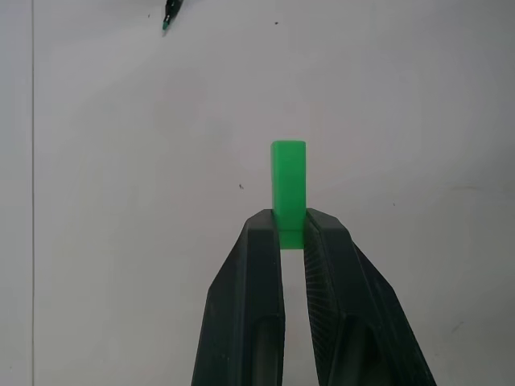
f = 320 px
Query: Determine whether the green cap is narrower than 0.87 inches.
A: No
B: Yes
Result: B: Yes
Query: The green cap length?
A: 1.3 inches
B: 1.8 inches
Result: A: 1.3 inches
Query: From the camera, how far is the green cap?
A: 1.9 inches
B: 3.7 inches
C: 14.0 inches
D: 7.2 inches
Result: B: 3.7 inches
